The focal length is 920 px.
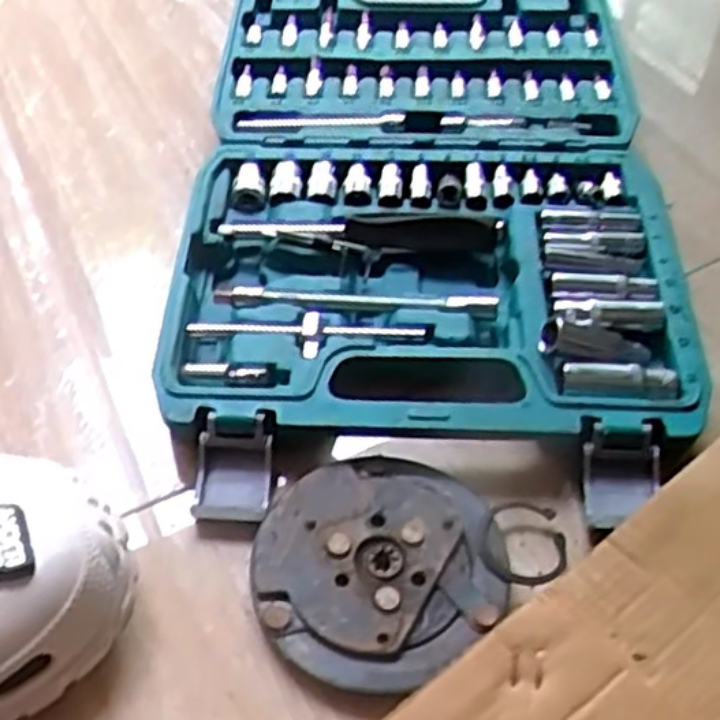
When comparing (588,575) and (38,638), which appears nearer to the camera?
(38,638)

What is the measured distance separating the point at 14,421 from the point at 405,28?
36.4 centimetres

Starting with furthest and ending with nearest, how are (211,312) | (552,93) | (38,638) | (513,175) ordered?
(552,93), (513,175), (211,312), (38,638)

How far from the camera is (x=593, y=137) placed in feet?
1.74

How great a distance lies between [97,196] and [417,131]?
0.19 meters

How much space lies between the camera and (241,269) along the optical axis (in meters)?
0.49

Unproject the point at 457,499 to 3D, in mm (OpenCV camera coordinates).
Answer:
(41, 60, 394)

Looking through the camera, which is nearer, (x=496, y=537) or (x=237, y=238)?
(x=496, y=537)

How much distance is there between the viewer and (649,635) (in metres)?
0.35

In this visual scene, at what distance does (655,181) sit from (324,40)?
23.9cm

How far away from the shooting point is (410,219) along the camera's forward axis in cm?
48.6

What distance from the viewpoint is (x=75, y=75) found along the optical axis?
1.955ft

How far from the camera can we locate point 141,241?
0.51m

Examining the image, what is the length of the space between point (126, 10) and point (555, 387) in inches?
17.25

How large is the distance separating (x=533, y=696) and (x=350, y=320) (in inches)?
7.57

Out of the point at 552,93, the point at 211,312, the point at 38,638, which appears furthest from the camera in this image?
the point at 552,93

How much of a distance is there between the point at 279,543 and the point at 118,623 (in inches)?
2.78

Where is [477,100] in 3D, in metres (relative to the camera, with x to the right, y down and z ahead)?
(0.071, -0.158, 0.559)

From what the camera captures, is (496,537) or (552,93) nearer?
(496,537)

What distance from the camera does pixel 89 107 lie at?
1.937 ft

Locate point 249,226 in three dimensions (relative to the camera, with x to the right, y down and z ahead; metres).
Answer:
(-0.059, -0.071, 0.484)

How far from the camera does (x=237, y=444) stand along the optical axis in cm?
40.5

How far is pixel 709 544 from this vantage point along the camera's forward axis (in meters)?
0.37
